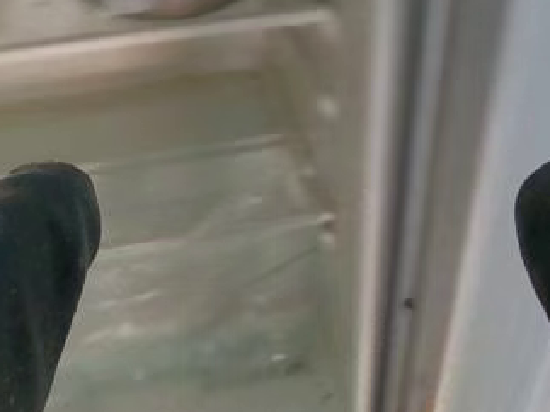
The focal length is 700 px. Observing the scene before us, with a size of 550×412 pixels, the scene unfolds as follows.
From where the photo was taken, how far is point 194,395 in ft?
2.334

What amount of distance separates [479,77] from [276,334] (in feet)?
1.320

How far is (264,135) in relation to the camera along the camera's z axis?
67.5cm

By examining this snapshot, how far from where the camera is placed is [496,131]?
0.360 metres

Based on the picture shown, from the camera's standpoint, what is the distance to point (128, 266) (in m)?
0.575

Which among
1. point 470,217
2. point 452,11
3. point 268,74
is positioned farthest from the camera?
point 268,74

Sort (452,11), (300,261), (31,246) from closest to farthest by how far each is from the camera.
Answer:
(31,246)
(452,11)
(300,261)

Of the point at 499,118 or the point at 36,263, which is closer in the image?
the point at 36,263

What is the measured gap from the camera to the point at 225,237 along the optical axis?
57.3cm

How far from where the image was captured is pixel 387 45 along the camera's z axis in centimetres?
39.2

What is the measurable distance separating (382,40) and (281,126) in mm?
283

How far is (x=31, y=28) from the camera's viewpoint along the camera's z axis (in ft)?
1.449

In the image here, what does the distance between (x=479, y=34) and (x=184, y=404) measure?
503 millimetres

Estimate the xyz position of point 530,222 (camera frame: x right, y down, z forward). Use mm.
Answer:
(36, 2, 99)

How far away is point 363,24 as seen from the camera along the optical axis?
1.360ft

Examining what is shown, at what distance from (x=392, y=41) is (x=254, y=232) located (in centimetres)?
23.3

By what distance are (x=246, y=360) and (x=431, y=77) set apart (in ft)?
1.378

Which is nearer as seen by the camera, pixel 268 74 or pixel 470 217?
pixel 470 217

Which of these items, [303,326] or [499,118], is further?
[303,326]

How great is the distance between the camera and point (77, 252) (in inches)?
3.67

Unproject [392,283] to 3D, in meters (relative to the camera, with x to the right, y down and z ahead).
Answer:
(0.082, 0.054, 0.494)

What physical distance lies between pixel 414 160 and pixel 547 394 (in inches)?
5.88

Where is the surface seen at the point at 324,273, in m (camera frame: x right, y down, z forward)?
(0.043, 0.060, 0.625)
